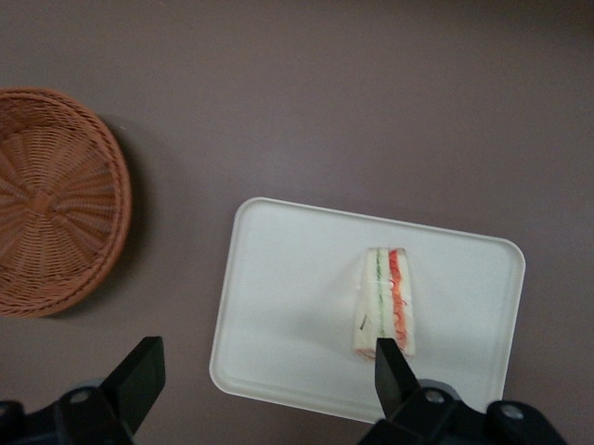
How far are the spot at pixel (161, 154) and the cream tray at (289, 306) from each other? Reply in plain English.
Straight-line distance, the spot at pixel (161, 154) to the cream tray at (289, 306): 10.8 inches.

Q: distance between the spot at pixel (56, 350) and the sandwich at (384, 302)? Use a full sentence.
In the real scene, the spot at pixel (56, 350) and the sandwich at (384, 302) are separated by 18.0 inches, point to point.

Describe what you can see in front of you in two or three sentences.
A pale rectangular tray lies on a plain greyish-brown surface, with a sandwich showing red and green layers on it. To the left is a round reddish-brown wicker basket, partly cut off by the edge of the view. My two black gripper fingers show along the bottom.

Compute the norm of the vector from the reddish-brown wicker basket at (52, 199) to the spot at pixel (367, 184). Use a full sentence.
The estimated distance from the spot at pixel (367, 184) to the reddish-brown wicker basket at (52, 199) is 17.0 inches.

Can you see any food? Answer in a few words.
Yes, there's a sandwich.

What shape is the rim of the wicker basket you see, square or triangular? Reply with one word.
Round

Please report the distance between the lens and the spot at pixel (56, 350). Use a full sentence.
The camera is separated from the spot at pixel (56, 350) by 19.8 inches.

